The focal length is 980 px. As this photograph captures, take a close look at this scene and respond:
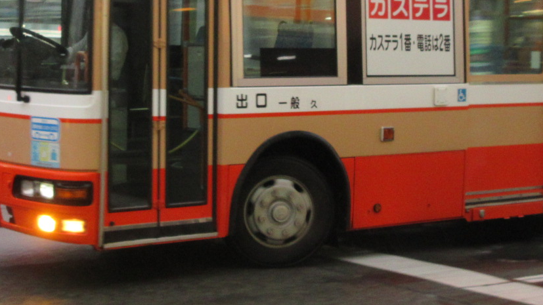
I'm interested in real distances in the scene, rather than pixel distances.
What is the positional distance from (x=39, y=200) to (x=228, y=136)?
1.48 metres

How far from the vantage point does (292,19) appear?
308 inches

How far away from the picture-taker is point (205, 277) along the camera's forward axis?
7.81m

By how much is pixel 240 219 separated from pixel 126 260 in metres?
1.24

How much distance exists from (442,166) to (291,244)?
5.35 feet

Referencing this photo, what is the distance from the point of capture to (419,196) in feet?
28.5

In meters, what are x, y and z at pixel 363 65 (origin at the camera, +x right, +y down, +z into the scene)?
(0.77, -0.73, 8.20)

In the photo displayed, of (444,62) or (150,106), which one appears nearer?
(150,106)

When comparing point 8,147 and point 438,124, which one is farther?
point 438,124

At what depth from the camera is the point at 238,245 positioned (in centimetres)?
787

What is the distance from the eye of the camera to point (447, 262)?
8568 millimetres

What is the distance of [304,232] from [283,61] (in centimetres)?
144

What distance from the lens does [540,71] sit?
372 inches

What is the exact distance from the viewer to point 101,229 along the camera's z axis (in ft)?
23.0

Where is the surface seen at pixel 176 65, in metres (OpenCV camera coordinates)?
(-0.70, -0.65, 7.27)

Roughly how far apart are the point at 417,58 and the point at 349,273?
6.49 feet

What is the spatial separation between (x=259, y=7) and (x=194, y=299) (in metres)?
2.28

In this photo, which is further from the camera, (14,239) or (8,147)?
(14,239)

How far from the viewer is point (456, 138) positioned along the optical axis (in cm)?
884

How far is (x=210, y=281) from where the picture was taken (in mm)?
7671

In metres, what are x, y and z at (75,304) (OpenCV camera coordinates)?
(-1.38, 1.06, 6.96)
